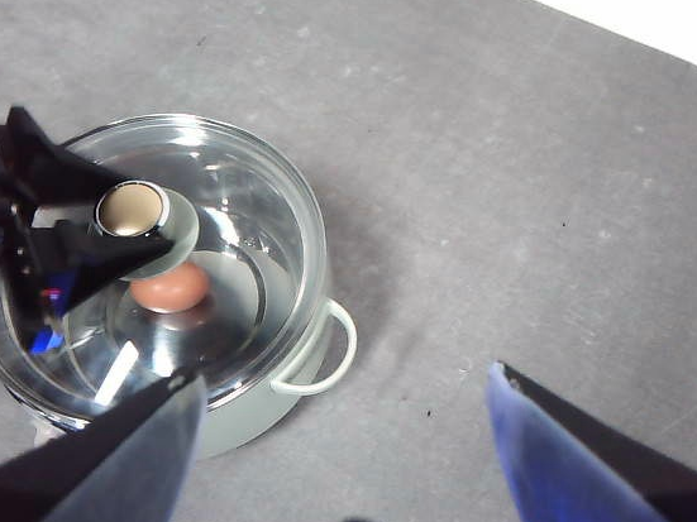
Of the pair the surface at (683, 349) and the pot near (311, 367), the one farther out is the surface at (683, 349).
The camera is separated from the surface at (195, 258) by 492 mm.
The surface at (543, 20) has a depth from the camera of 696 mm.
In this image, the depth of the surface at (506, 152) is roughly 607 mm.
